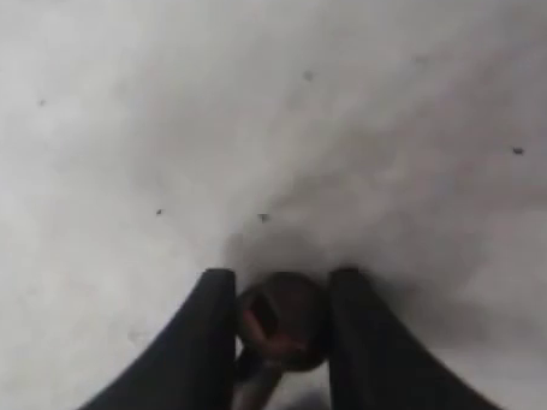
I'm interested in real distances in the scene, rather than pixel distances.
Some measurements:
point (x=423, y=205) ↔ point (x=391, y=357) distance	3.5 cm
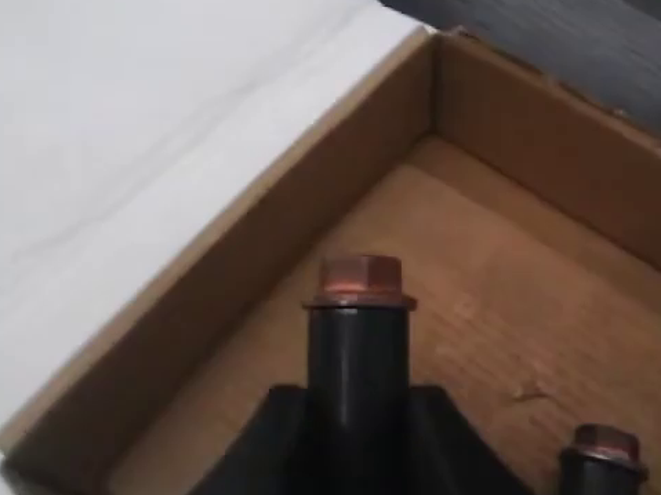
point (x=269, y=414) ↔ point (x=411, y=433) distance	2.2 cm
